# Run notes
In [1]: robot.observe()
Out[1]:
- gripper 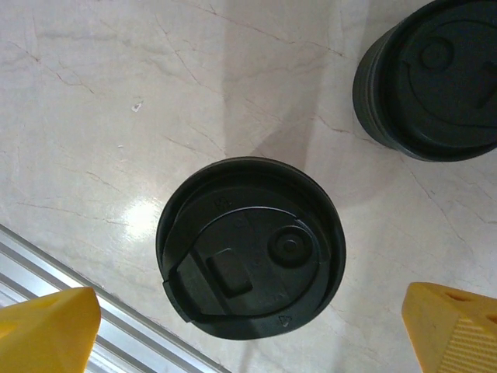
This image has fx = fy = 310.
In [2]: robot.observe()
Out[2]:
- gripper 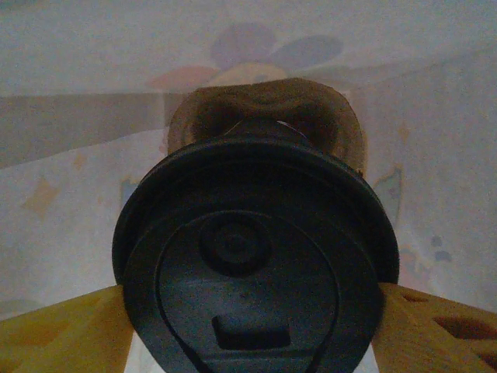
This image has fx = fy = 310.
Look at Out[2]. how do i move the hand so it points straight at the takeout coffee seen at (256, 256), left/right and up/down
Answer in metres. 0.002 m right; 0.021 m up
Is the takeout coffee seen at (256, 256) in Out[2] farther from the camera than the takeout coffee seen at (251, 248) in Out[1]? no
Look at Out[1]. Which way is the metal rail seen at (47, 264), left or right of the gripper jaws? left
